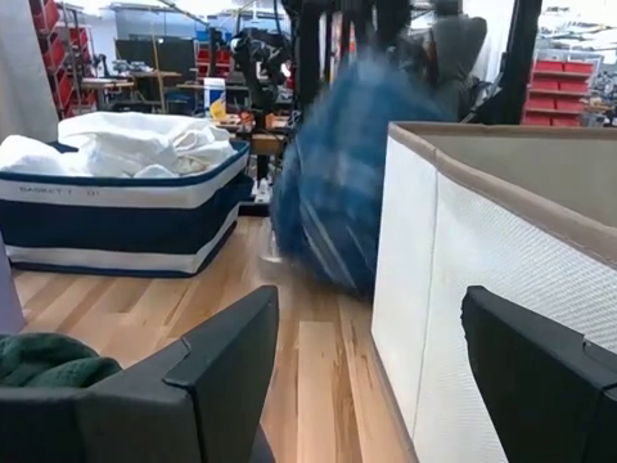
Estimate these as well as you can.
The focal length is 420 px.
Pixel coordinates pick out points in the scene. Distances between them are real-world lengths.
**I'd like to know the distance between the spot at pixel (523, 88) and the spot at pixel (395, 439).**
26.2 in.

**How far is the spot at pixel (606, 288) from me, looking through this camera?**
4.4 in.

**Does the spot at pixel (570, 346) sit beyond the 1.6 in mark from the camera? Yes or no?**
Yes.

**How far is the spot at pixel (167, 288) from me, looking through this camera?**
19.9 in.

**Okay, the spot at pixel (438, 263) versus the spot at pixel (523, 88): which one's closer to the camera?**
The spot at pixel (438, 263).

**Estimate how far from the lens the spot at pixel (297, 170) is.**
18.3 in.

**depth of the spot at pixel (395, 439)**
11.2 in.

